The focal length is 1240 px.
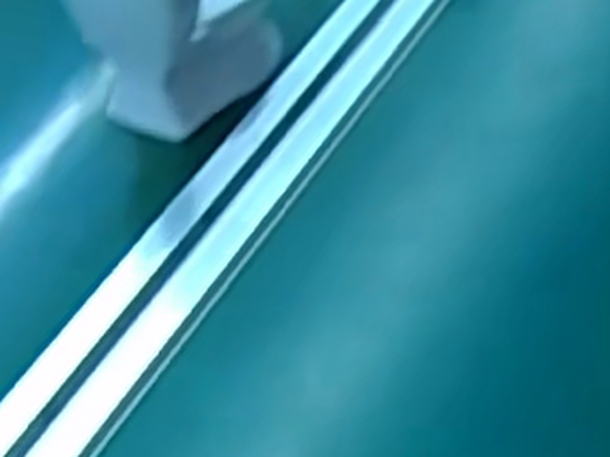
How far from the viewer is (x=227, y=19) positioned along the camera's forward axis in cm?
53.4

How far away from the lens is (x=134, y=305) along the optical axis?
47.2 cm

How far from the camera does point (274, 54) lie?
585 mm

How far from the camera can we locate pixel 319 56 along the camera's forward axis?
57.8 centimetres

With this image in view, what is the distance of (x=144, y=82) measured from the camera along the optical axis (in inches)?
20.96

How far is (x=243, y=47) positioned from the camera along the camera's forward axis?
1.893 ft

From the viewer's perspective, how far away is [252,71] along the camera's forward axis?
575 millimetres

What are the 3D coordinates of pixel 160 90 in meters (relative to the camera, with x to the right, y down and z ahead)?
(-0.062, -0.059, 0.533)

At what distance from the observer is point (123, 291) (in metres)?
0.480

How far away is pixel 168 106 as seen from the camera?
53.7 cm
